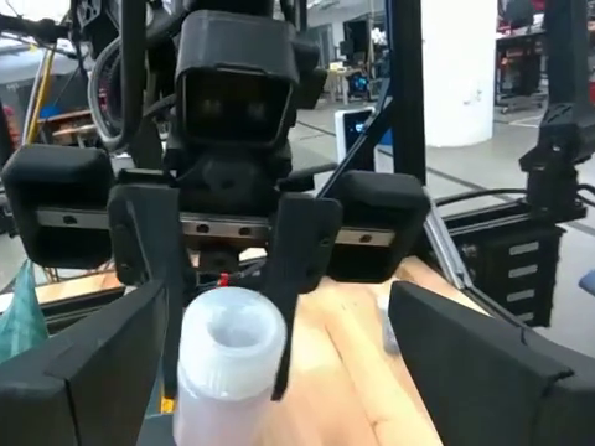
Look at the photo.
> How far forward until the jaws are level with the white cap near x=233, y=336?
0.5 cm.
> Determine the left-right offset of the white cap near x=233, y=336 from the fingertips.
1.3 cm left.
